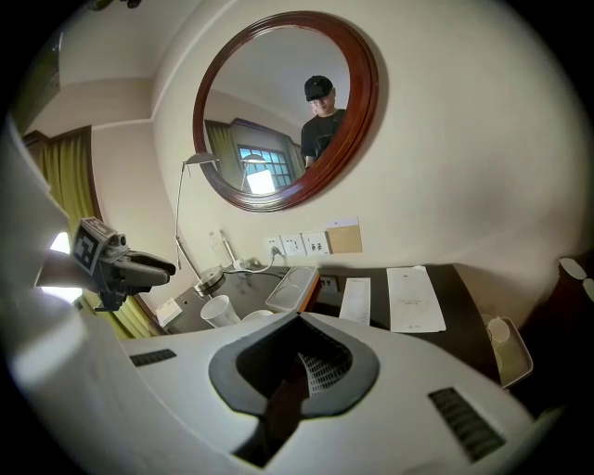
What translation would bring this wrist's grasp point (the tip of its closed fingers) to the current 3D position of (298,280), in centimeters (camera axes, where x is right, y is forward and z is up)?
(0.5, 30.8, -6.9)

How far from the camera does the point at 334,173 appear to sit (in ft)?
1.121

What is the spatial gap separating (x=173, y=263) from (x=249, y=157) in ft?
3.747

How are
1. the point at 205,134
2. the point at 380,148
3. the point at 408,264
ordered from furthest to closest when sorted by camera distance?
the point at 205,134
the point at 408,264
the point at 380,148

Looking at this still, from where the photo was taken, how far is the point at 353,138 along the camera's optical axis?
0.930ft

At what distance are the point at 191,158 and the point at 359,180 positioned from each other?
515 mm

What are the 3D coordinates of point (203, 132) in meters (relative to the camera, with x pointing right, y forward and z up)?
(-0.459, 0.492, 0.523)

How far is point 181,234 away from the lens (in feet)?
3.481

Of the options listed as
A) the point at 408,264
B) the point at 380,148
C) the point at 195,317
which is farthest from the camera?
the point at 195,317

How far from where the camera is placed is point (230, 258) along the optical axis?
2.541ft

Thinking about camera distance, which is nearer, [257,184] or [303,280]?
[303,280]

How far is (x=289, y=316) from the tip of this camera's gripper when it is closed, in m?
0.009

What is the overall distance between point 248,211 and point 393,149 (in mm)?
552

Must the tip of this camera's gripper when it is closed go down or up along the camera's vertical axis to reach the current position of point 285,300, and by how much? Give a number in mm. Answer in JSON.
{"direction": "down", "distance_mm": 106}

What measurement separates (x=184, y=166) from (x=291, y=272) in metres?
0.549

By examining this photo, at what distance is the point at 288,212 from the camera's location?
0.486m

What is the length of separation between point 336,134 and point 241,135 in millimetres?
349

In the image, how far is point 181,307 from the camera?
482mm

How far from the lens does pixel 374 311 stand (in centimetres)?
27.8

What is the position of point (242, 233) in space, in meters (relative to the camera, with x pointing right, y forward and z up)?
(-0.274, 0.650, 0.035)

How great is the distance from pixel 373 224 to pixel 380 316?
0.801 ft

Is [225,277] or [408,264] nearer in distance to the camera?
[408,264]

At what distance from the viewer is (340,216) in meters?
0.409

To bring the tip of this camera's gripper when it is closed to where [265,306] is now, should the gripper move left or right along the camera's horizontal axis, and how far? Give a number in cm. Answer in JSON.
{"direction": "left", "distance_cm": 9.6}

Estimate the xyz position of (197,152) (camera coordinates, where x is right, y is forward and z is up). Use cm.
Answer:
(-50.0, 52.7, 43.3)

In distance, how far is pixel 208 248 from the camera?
35.70 inches

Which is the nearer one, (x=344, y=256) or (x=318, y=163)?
(x=318, y=163)
